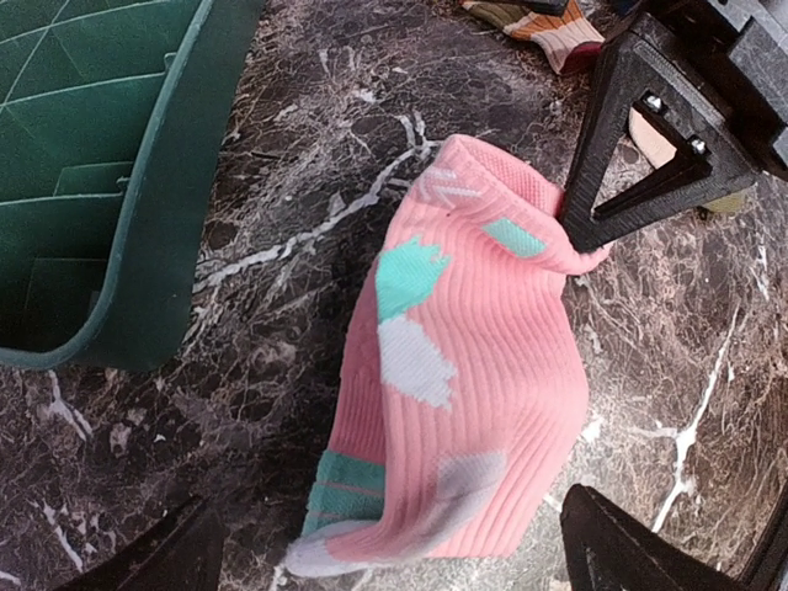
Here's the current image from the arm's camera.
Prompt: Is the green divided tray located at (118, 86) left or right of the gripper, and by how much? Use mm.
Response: 119mm left, more or less.

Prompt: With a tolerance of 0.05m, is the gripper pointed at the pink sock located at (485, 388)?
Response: Yes

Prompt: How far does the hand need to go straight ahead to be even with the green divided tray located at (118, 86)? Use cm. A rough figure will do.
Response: Around 11cm to go.

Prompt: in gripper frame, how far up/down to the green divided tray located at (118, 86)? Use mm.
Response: The gripper should go 113mm up.

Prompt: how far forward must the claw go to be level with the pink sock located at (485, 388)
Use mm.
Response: Approx. 49mm.

